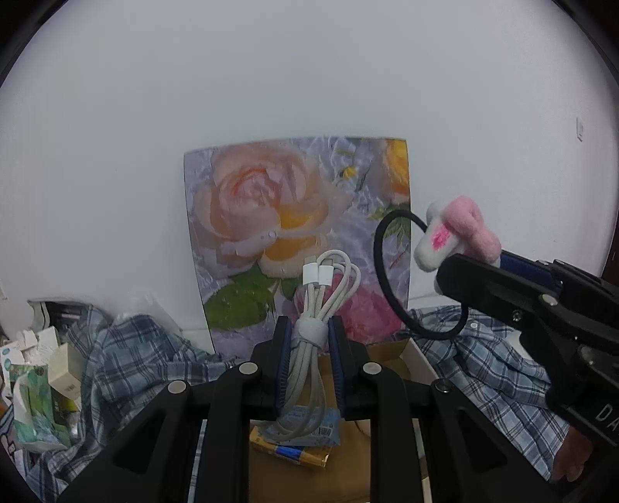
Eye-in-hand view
> Is point 226,291 or is point 495,292 the farther one from the camera?
Between point 226,291 and point 495,292, the more distant from the lens is point 226,291.
> Is point 255,391 or is the flower-printed panel at pixel 293,216 the farther one from the camera?
Between point 255,391 and the flower-printed panel at pixel 293,216, the more distant from the lens is the flower-printed panel at pixel 293,216.
> Is point 383,149 or is point 150,305 the farther one from the camera?
Between point 383,149 and point 150,305, the more distant from the lens is point 150,305.
